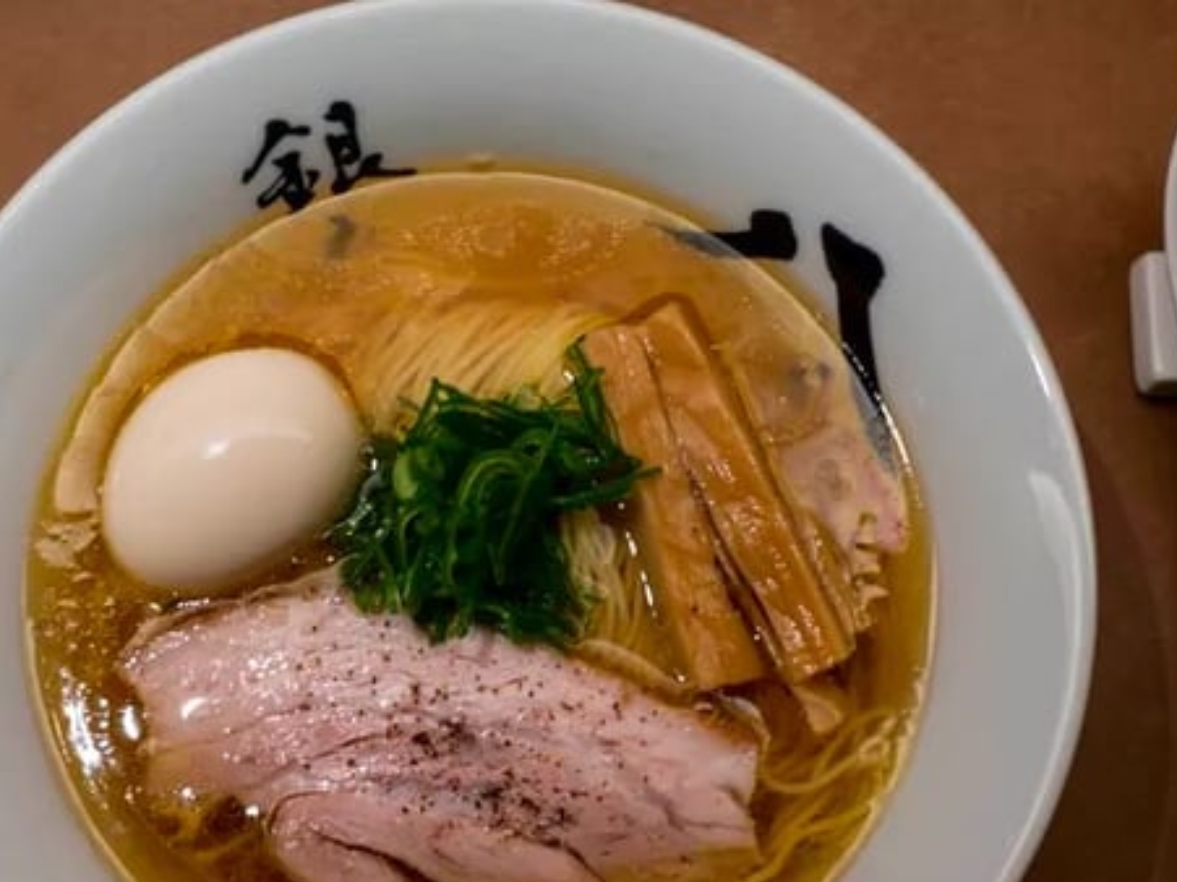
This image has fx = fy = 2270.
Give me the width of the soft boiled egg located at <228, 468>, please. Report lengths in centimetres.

4.0 cm

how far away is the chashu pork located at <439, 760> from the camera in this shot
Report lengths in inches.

17.2 in

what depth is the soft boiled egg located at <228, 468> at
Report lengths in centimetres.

42.6 cm

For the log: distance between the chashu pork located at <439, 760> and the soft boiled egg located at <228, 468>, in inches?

2.7 in

